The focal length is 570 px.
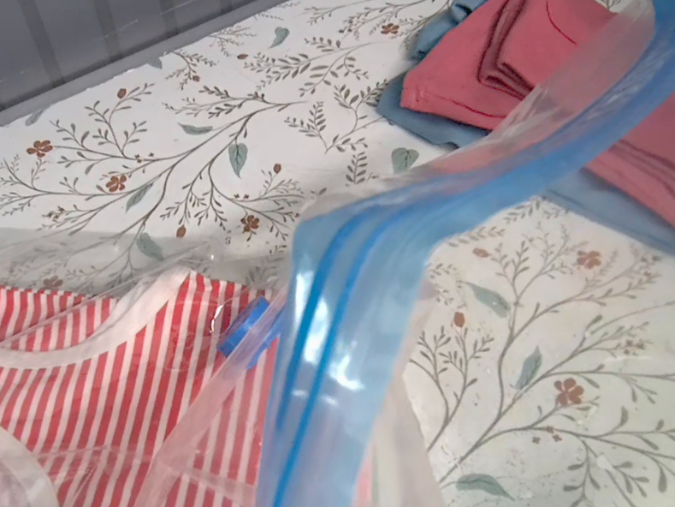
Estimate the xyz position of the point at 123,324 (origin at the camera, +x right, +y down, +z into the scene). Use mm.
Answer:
(-120, 37, 305)

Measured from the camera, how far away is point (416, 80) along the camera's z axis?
43.1 centimetres

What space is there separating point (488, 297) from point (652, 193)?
0.122 m

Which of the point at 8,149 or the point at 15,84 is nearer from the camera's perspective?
the point at 8,149

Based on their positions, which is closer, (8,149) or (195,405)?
(195,405)

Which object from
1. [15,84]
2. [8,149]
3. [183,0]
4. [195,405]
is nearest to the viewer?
[195,405]

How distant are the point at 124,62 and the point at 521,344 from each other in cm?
38.5

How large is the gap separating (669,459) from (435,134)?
23.7cm

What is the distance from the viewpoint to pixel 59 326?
1.023 feet

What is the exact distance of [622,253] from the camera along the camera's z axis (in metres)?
0.393

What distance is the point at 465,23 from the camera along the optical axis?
18.02 inches

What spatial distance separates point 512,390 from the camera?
33.4 cm

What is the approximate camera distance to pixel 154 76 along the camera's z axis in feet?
1.572

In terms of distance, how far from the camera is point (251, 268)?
373 mm

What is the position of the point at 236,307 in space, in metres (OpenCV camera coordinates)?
(-0.058, 0.029, 0.319)

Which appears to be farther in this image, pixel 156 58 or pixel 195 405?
pixel 156 58

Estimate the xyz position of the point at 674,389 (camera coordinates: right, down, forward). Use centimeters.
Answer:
(17.7, 7.1, 33.8)

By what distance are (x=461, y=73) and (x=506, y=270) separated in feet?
0.456

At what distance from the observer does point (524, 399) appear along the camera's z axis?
331mm

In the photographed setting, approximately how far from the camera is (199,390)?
29.6 centimetres

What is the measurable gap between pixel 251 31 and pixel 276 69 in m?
0.052

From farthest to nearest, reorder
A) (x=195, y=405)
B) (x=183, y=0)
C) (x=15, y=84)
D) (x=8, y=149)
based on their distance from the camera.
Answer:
(x=183, y=0)
(x=15, y=84)
(x=8, y=149)
(x=195, y=405)

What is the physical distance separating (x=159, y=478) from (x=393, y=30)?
1.288ft
